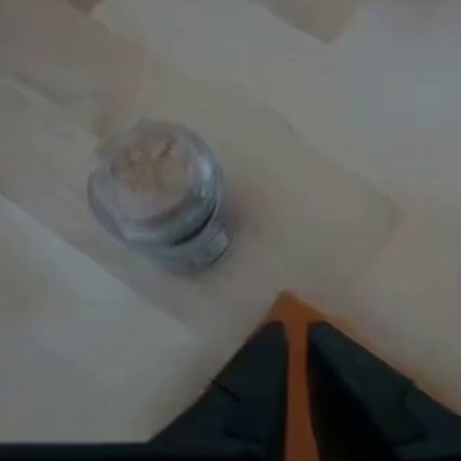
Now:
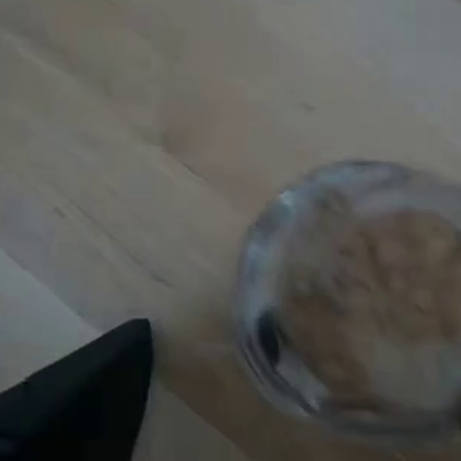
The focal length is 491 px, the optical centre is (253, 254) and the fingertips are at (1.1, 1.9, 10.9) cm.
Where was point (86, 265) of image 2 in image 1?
[57, 205]
